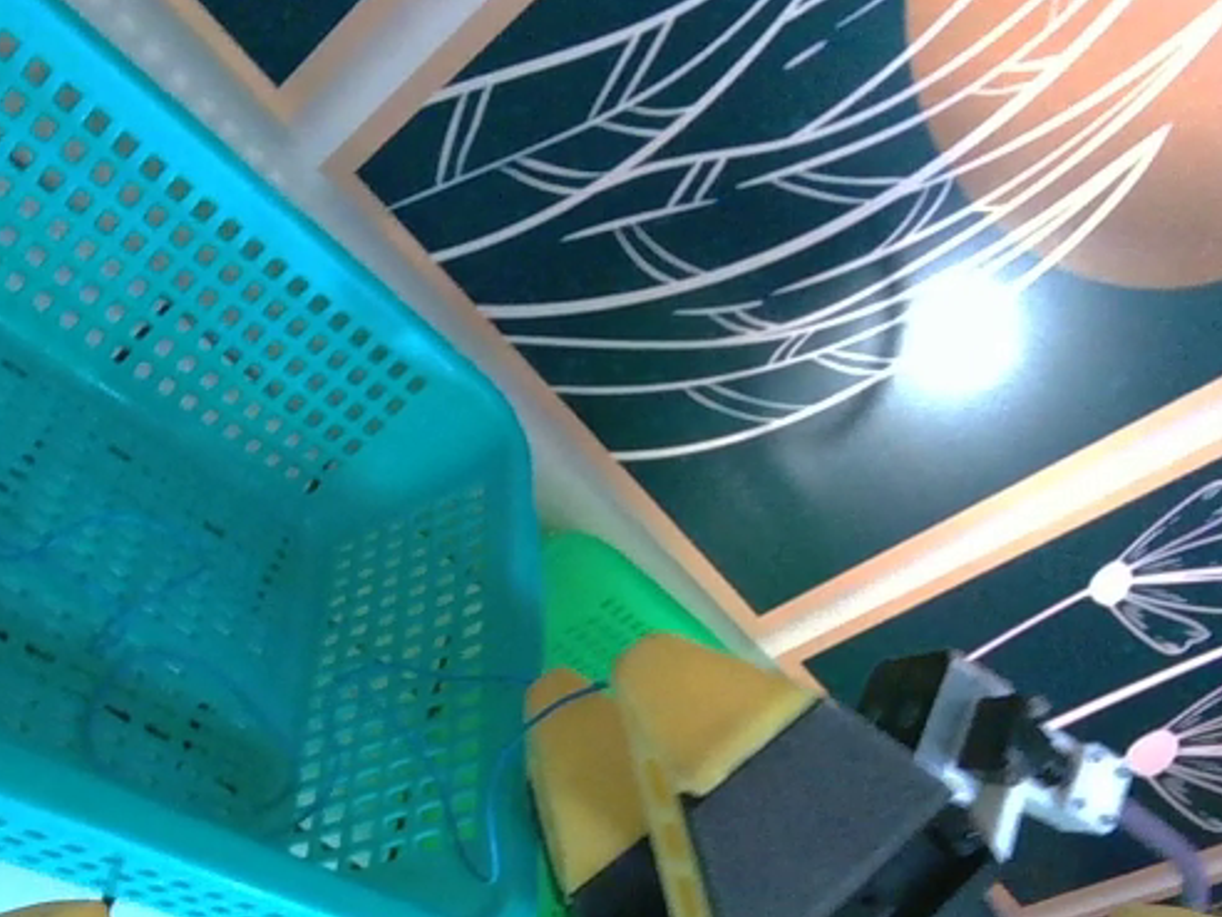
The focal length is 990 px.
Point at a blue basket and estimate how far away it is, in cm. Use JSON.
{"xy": [175, 582], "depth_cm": 37.8}
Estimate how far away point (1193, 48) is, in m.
0.361
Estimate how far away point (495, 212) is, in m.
0.419
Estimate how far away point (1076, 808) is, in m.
0.257
